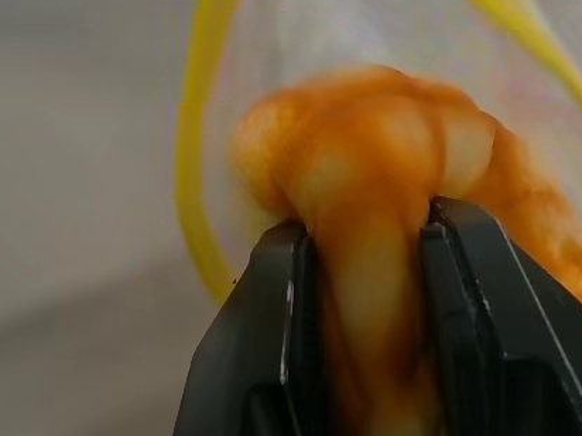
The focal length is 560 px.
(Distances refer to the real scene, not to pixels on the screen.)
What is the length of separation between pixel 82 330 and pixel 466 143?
9.0 centimetres

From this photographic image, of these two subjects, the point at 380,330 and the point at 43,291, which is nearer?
the point at 380,330

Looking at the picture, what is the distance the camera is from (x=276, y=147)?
9.0 centimetres

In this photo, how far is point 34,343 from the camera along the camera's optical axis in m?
0.120

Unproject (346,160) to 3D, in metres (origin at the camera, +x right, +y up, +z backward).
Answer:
(0.008, 0.008, -0.079)

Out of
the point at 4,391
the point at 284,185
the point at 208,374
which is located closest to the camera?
the point at 208,374

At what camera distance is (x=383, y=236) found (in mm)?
75

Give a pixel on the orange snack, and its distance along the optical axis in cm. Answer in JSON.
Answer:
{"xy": [382, 171], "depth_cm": 7.9}

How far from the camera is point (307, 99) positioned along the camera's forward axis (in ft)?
0.303

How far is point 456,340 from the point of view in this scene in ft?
0.209

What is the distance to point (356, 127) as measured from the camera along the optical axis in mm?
83

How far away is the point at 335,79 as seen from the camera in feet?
0.319

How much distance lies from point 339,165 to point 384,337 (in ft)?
0.080

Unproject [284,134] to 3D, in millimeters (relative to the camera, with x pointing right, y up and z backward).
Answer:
(-1, 13, -89)

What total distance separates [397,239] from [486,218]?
0.51 inches

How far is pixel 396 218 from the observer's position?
76 mm
